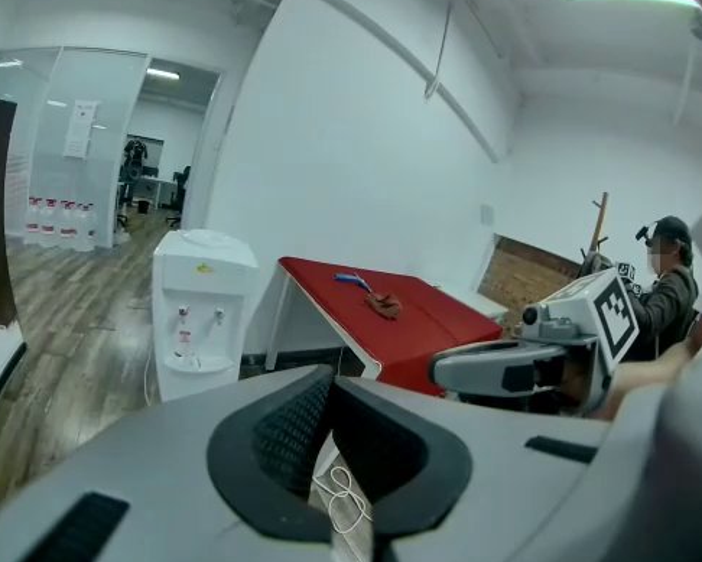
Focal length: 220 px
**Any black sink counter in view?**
No

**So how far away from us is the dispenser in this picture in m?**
0.57

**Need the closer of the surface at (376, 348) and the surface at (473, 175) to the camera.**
surface at (376, 348)

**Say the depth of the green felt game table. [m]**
Not in view

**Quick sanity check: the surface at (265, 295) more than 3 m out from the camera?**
No

